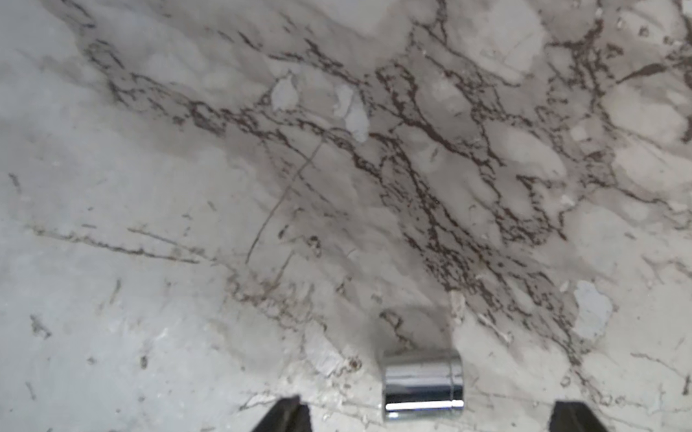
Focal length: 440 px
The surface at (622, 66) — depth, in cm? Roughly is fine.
~11 centimetres
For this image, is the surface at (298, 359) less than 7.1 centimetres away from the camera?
no
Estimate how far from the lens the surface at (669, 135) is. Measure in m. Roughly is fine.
~0.11 metres
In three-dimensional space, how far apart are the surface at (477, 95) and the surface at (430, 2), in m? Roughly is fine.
~0.03 metres
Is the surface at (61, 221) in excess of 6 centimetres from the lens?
yes
